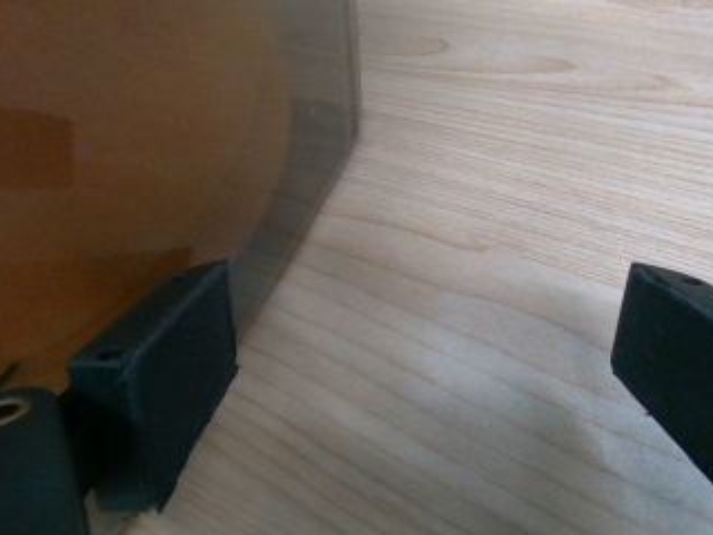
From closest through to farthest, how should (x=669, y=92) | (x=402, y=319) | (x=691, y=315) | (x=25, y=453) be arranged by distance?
(x=25, y=453)
(x=691, y=315)
(x=402, y=319)
(x=669, y=92)

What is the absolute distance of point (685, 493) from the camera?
0.099 metres

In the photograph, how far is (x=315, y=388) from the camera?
4.90 inches

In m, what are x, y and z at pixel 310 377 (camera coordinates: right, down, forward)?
(-0.012, 0.029, 0.126)

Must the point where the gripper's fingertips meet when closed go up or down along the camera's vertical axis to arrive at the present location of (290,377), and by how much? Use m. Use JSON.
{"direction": "down", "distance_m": 0.022}

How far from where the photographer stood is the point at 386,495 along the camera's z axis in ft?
0.353

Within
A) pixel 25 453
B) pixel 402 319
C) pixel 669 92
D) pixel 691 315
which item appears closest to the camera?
pixel 25 453

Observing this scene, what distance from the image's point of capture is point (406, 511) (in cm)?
10.5

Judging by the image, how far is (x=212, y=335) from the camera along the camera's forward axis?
0.290 ft

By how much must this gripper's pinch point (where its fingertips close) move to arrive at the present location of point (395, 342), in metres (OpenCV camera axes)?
(-0.003, 0.013, 0.016)

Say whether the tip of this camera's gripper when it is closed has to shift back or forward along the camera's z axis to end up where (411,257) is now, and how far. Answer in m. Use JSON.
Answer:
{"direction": "forward", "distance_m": 0.031}

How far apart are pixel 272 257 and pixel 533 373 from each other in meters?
0.078

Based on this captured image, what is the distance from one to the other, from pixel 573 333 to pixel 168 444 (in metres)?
0.098

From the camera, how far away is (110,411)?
64mm

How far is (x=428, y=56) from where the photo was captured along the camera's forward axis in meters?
0.197

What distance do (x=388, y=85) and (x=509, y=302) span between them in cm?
10.5

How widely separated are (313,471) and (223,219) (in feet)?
0.201

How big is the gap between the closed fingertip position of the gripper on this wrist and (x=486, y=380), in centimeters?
2.9

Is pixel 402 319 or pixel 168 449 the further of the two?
pixel 402 319

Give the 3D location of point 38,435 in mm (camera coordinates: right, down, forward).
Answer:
(-36, 19, 55)

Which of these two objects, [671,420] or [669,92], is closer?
[671,420]

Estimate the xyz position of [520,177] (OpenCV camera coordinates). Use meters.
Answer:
(0.053, -0.029, 0.154)

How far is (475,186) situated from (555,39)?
8.8 centimetres

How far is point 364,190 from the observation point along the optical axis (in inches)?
6.31

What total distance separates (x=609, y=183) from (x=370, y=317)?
8.6 centimetres

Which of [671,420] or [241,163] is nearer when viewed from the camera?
[671,420]

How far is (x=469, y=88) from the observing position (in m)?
0.182
